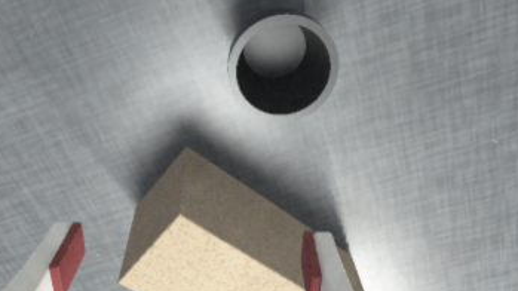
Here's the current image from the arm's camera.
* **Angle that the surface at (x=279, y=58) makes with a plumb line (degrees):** 90
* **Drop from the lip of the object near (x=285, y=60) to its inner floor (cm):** 4.5
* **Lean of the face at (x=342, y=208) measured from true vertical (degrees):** 90
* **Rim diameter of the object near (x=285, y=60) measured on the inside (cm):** 5.4
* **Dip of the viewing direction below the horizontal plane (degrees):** 62
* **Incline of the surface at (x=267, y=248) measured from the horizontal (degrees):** 90
